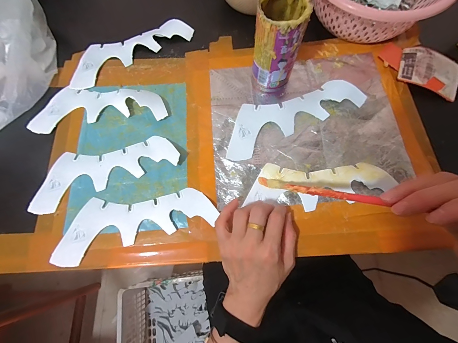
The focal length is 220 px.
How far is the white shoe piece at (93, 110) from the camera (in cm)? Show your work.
Edge pixels: (27, 125), (166, 109)
Physical size ≈ 22.7 cm
Size in the image = sqrt((166 - 27)^2 + (125 - 109)^2) = 140 px
Depth = focal length * physical size / size in the image = 220 * 22.7 / 140 = 35.7 cm
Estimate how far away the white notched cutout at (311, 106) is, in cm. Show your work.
Edge pixels: (226, 158), (365, 94)
Physical size ≈ 24.2 cm
Size in the image = sqrt((365 - 226)^2 + (158 - 94)^2) = 153 px
Depth = focal length * physical size / size in the image = 220 * 24.2 / 153 = 34.8 cm
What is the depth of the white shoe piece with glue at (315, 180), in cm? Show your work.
Edge pixels: (252, 186), (397, 184)
Physical size ≈ 20.9 cm
Size in the image = sqrt((397 - 252)^2 + (186 - 184)^2) = 145 px
Depth = focal length * physical size / size in the image = 220 * 20.9 / 145 = 31.7 cm
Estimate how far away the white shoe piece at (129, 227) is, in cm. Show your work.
Edge pixels: (49, 260), (217, 210)
Physical size ≈ 24.1 cm
Size in the image = sqrt((217 - 49)^2 + (260 - 210)^2) = 175 px
Depth = focal length * physical size / size in the image = 220 * 24.1 / 175 = 30.3 cm
